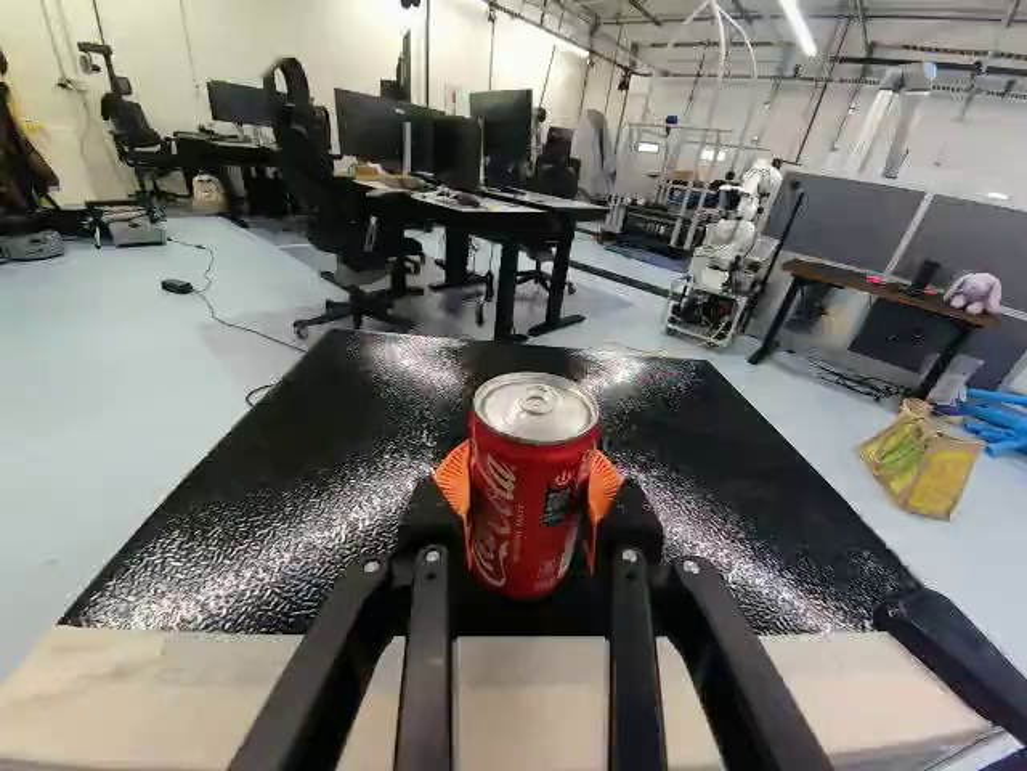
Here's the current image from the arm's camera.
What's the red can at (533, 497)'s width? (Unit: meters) 0.048 meters
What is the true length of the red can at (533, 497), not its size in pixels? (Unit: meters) 0.109 meters
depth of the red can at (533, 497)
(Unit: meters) 0.156 meters
